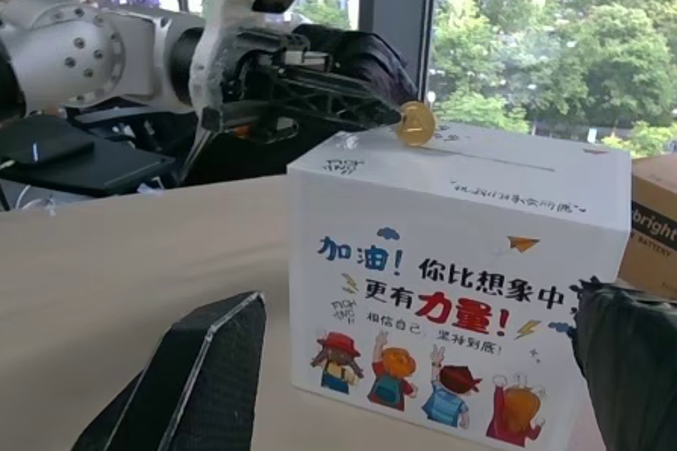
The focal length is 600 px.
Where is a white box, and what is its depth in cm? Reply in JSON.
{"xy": [453, 245], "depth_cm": 27.7}
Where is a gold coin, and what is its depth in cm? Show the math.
Location: (417, 127)
Endpoints: (411, 144), (422, 103)
Span in the image = √((422 − 411)² + (144 − 103)²) = 42 px
Real span ≈ 2.3 cm
Distance = focal length × real span / span in the image = 600 × 2.3 / 42 = 32.9 cm
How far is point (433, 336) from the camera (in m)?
0.298
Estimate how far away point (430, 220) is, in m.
0.277
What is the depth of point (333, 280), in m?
0.310
